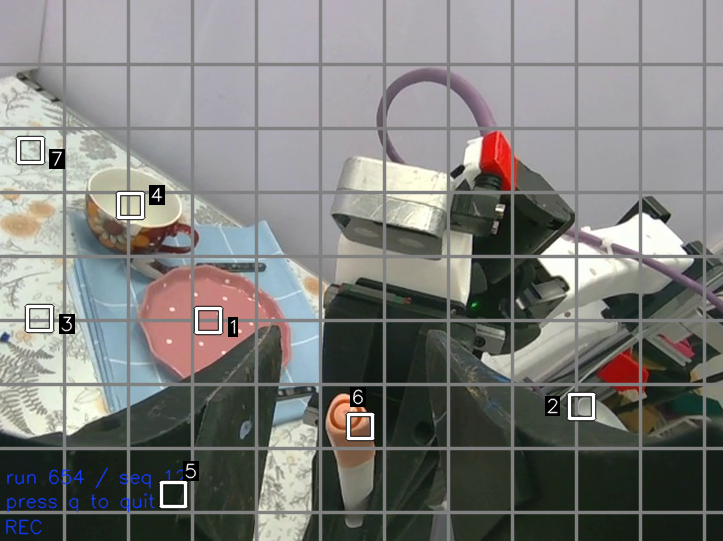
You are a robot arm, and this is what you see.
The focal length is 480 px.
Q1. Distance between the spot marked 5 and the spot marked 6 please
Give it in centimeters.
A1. Approximately 8.1 cm.

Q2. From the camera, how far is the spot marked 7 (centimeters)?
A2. Approximately 66.0 cm.

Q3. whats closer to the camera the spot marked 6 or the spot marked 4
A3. The spot marked 6.

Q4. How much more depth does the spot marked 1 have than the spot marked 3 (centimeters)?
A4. Approximately 11.0 cm.

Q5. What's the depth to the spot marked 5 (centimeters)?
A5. Approximately 6.1 cm.

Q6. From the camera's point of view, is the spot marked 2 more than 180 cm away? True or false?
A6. False.

